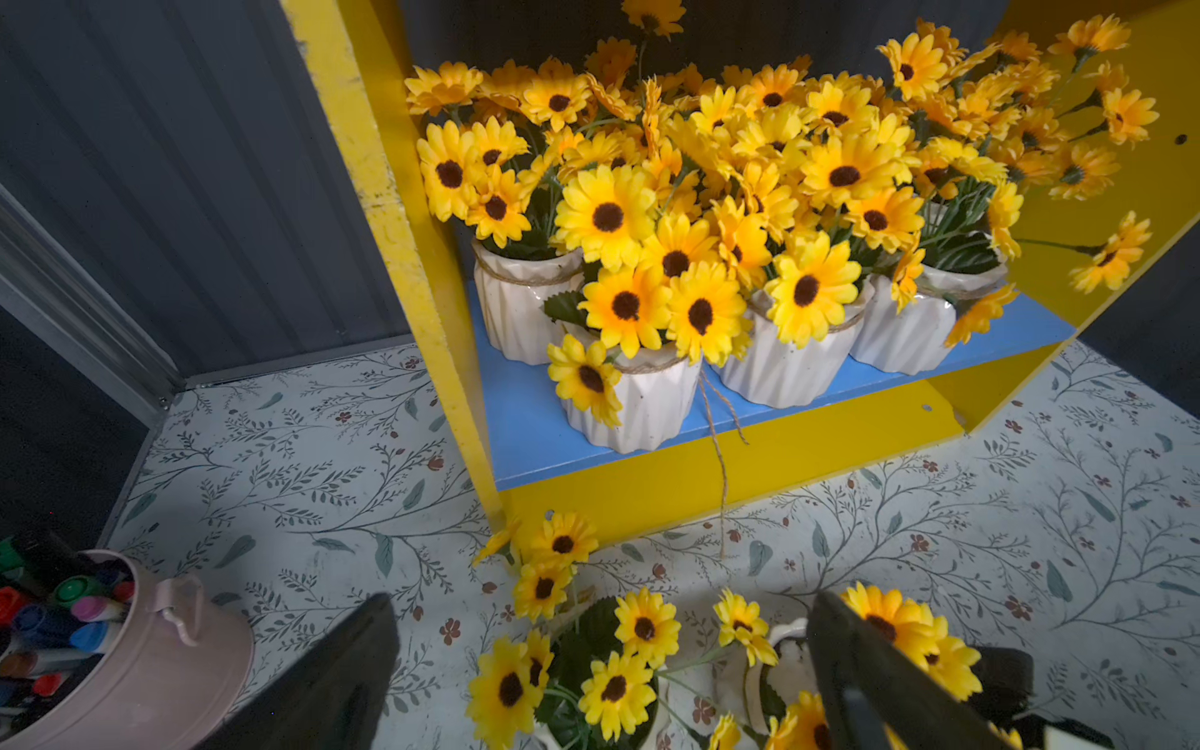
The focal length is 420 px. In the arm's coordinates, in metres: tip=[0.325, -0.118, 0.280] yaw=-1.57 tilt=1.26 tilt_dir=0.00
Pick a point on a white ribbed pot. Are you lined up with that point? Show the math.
White ribbed pot: at (514, 285)
Spot straight below the gripper: (595, 723)
Offset right in the picture ≈ -0.055 m
Offset up in the picture ≈ 0.198 m
Picture right, in the arm's axes = (cos(yaw), sin(yaw)) = (cos(-1.57), sin(-1.57)) = (0.001, -1.000)
Picture up, in the arm's axes = (-sin(yaw), cos(yaw)) = (1.000, 0.001)
Move = offset right * picture right + offset up * picture up = -0.055 * (0.001, -1.000) + 0.198 * (1.000, 0.001) = (0.198, 0.055) m
New position = tip + move = (0.325, -0.118) + (0.198, 0.055) = (0.523, -0.063) m
Distance to move = sqrt(0.198^2 + 0.055^2) = 0.205 m
Lined up (within 0.02 m)? 0.205 >= 0.02, so no
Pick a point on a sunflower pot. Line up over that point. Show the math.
Sunflower pot: at (897, 345)
Spot straight below the gripper: (595, 723)
Offset right in the picture ≈ 0.211 m
Offset up in the picture ≈ 0.193 m
Picture right, in the arm's axes = (cos(yaw), sin(yaw)) = (cos(-1.57), sin(-1.57)) = (0.001, -1.000)
Picture up, in the arm's axes = (-sin(yaw), cos(yaw)) = (1.000, 0.001)
Move = offset right * picture right + offset up * picture up = 0.211 * (0.001, -1.000) + 0.193 * (1.000, 0.001) = (0.193, -0.211) m
New position = tip + move = (0.325, -0.118) + (0.193, -0.211) = (0.518, -0.329) m
Distance to move = sqrt(0.193^2 + (-0.211)^2) = 0.286 m
Lined up to begin with (within 0.02 m)? 0.286 >= 0.02, so no
